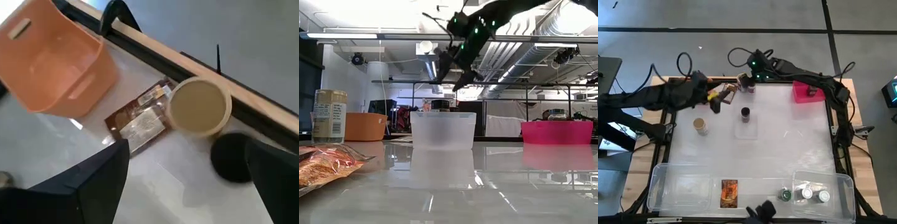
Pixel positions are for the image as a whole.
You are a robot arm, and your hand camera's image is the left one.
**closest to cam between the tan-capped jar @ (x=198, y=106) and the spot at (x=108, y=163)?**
The spot at (x=108, y=163).

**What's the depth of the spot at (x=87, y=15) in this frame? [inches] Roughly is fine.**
16 in.

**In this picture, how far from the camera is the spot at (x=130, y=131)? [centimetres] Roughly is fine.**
31 cm.

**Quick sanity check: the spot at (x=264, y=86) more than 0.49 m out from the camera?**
Yes.

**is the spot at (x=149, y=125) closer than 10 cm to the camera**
No.

